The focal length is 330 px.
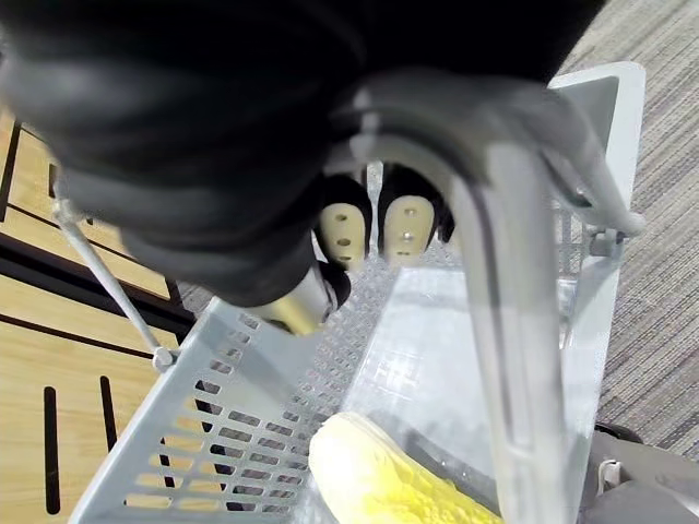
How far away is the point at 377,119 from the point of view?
6.3cm

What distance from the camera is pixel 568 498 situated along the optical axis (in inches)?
4.13

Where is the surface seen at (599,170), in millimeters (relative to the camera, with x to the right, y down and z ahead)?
(73, -30, 94)

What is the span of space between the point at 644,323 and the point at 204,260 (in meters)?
0.720

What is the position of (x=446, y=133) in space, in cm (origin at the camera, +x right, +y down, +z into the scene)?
(1.9, -2.6, 6.0)

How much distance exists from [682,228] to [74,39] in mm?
844

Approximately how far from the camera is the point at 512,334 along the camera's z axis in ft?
0.221

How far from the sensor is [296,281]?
8.5cm

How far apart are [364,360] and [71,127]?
0.397m

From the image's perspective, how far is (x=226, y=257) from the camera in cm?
6.5

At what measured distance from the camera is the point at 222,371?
0.244m

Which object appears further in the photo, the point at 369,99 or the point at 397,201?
the point at 397,201

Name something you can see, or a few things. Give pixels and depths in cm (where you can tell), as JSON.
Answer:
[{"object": "basket handle", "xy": [511, 328], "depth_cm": 6.7}, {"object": "cabbage", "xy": [377, 480]}]

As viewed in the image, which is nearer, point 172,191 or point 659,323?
point 172,191

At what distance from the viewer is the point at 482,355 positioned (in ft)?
0.244

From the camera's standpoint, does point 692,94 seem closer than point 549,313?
No

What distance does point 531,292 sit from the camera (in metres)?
0.063

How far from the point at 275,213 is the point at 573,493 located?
0.135 m
